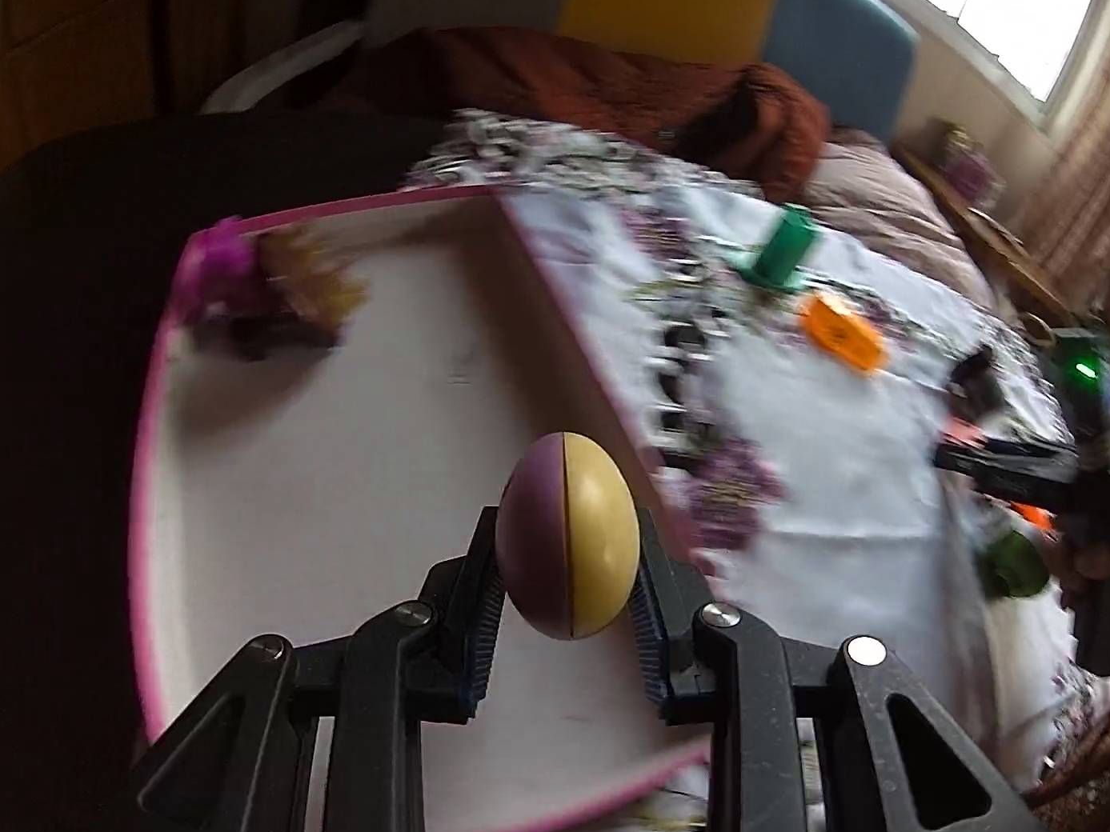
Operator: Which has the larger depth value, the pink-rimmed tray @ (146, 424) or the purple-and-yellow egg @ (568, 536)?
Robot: Looks like the pink-rimmed tray.
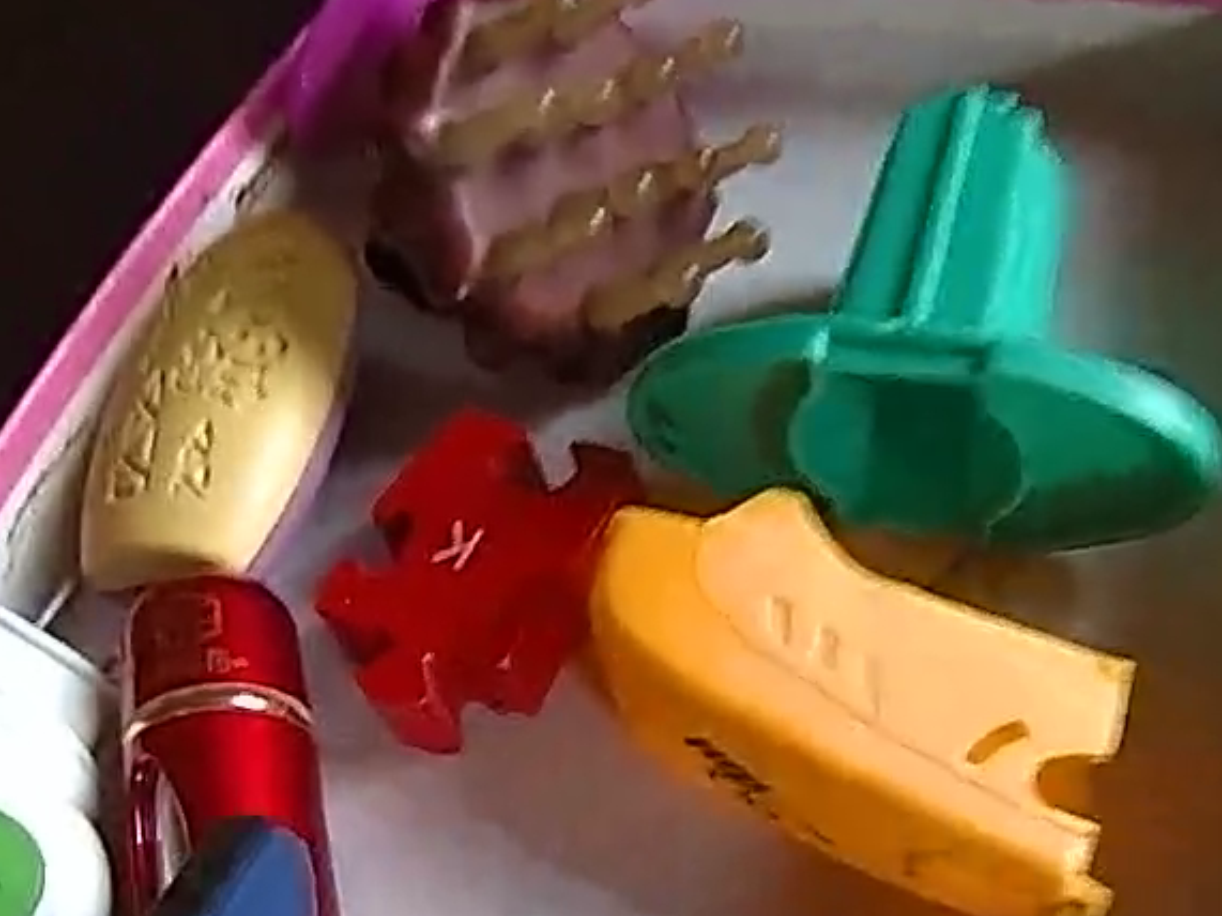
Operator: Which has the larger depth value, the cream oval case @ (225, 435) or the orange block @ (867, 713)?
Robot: Looks like the cream oval case.
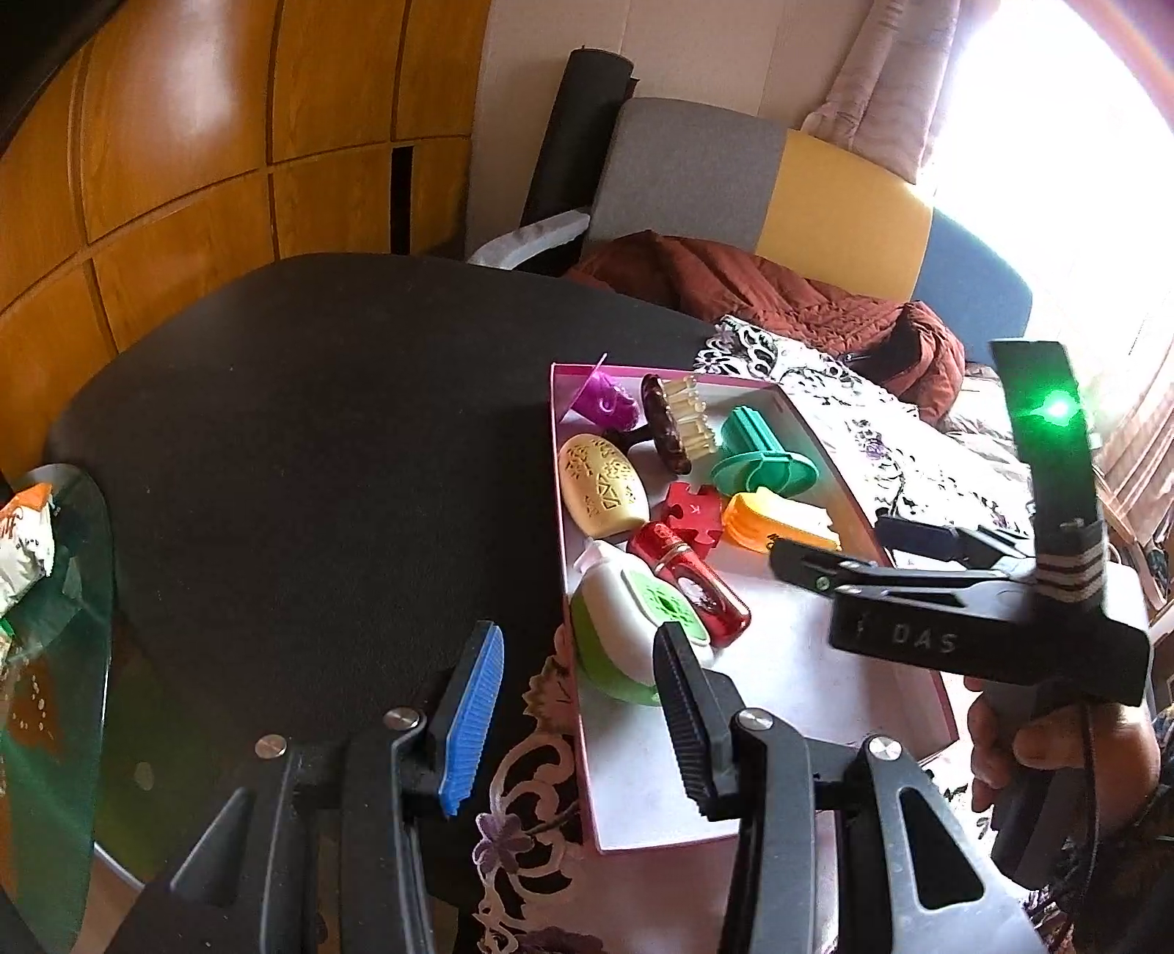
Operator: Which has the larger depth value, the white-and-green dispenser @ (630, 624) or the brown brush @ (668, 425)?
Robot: Looks like the brown brush.
